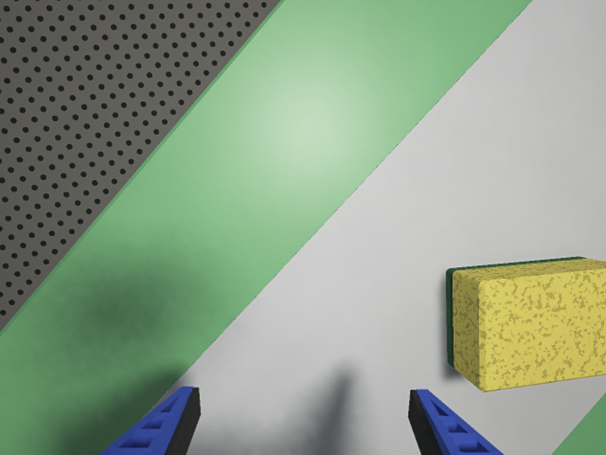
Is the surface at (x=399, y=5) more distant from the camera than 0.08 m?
yes
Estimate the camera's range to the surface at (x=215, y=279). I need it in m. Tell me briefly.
The surface at (x=215, y=279) is at a depth of 0.195 m.
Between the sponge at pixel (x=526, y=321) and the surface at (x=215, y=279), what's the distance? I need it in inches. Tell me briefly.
distance from the sponge at pixel (x=526, y=321) to the surface at (x=215, y=279) is roughly 6.1 in
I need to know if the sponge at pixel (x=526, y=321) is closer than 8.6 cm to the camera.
no
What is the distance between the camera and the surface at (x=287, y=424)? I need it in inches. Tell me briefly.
Along the camera's viewing axis, the surface at (x=287, y=424) is 8.2 in out.
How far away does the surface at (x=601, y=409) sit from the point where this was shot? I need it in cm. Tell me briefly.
From where the picture was taken, the surface at (x=601, y=409) is about 23.9 cm away.
